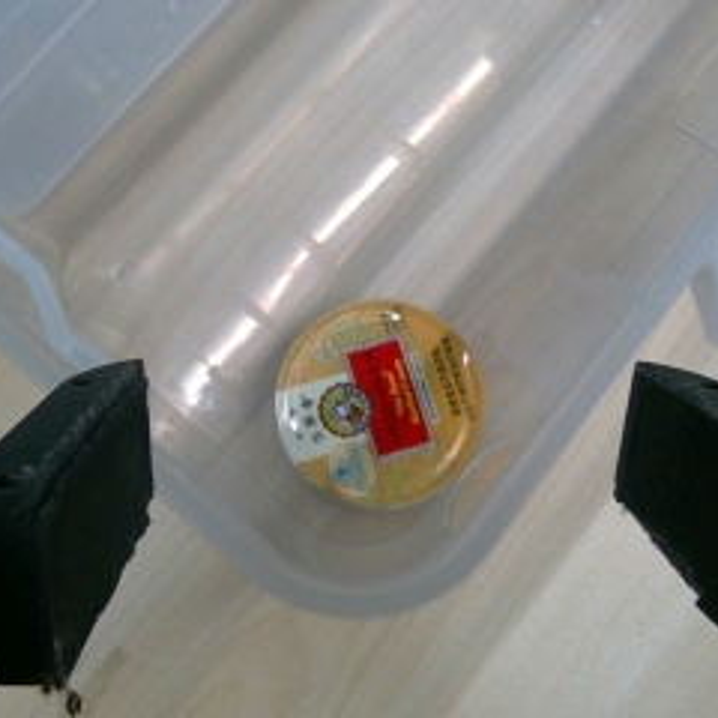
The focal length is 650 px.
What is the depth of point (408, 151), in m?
0.263
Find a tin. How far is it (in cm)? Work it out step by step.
Location: (378, 402)
Endpoints: (276, 405), (483, 405)
Span in pixels = 483 - 276 = 207 px
Real span ≈ 6.8 cm
Distance = focal length · real span / span in pixels = 650 · 6.8 / 207 = 21.4 cm
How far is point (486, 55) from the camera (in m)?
0.270
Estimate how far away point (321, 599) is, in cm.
22.7
